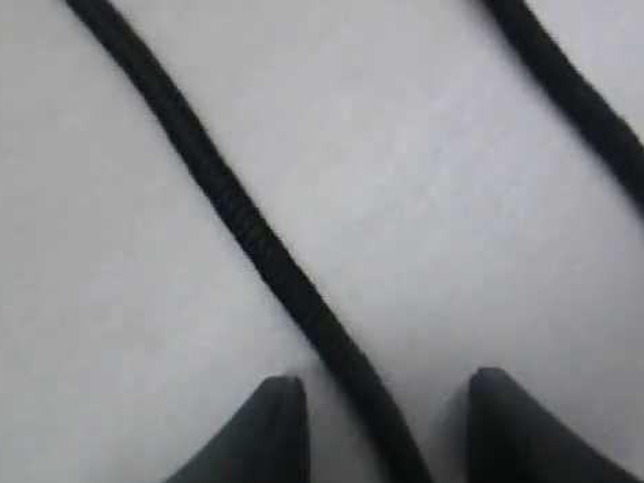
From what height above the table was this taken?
121 mm
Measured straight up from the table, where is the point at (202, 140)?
0 mm
